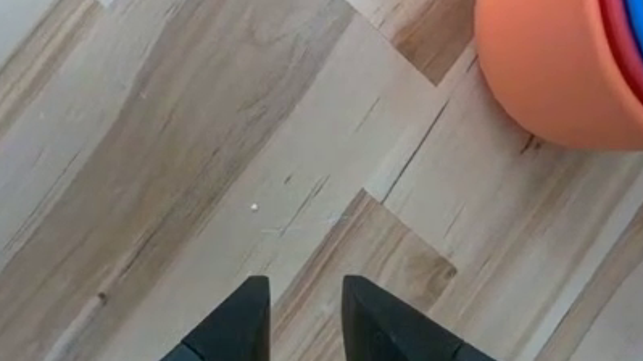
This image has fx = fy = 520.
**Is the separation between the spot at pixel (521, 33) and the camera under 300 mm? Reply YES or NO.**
YES

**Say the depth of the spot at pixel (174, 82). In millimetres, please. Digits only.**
143

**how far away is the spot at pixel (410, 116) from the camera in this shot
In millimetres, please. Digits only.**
167

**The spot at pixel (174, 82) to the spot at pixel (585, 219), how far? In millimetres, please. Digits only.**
145

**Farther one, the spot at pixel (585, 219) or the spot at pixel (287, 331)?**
spot at pixel (585, 219)

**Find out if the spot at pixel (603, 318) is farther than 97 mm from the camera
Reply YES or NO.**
YES

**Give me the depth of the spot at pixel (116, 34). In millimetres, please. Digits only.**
138

